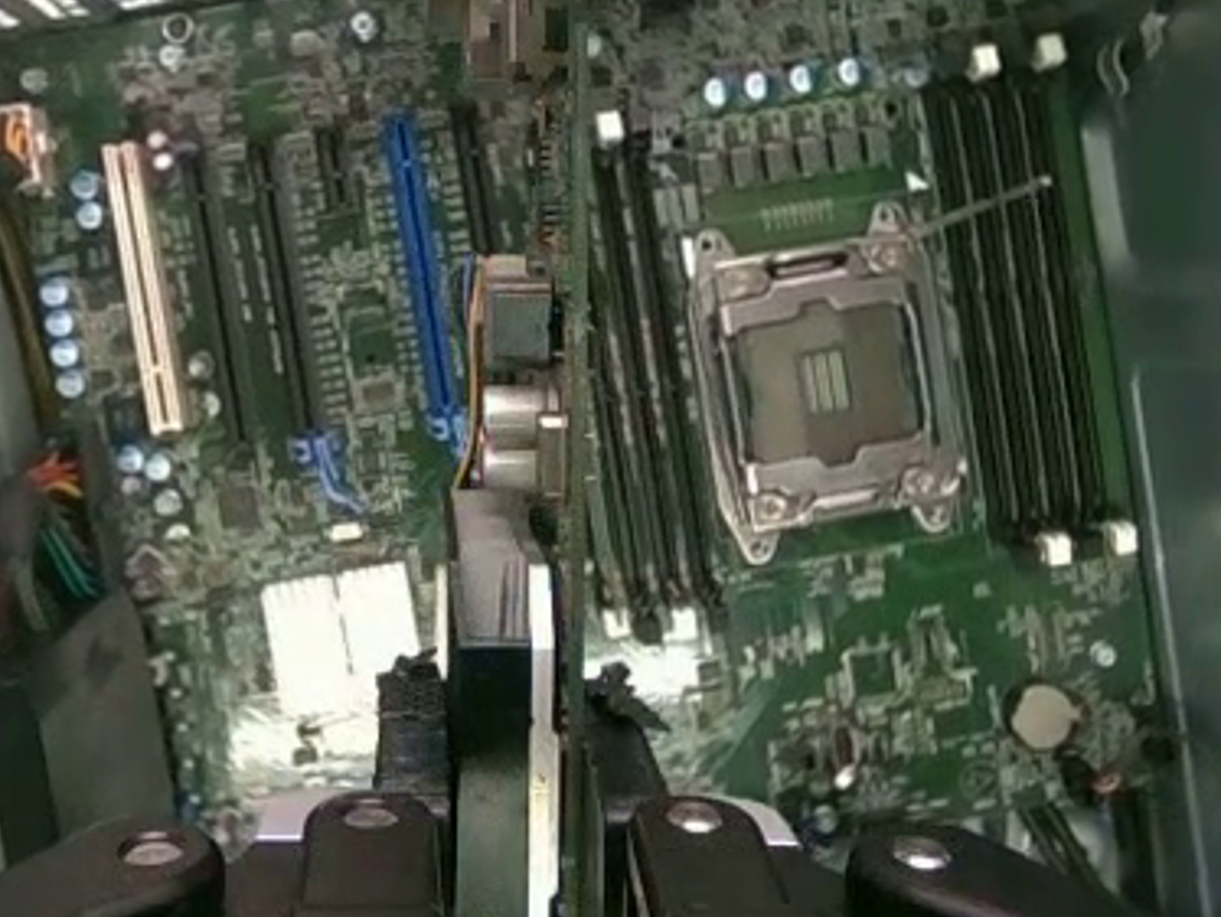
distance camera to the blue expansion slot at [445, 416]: 0.38 meters
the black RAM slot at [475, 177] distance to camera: 0.39 meters
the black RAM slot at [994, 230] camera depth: 0.39 meters
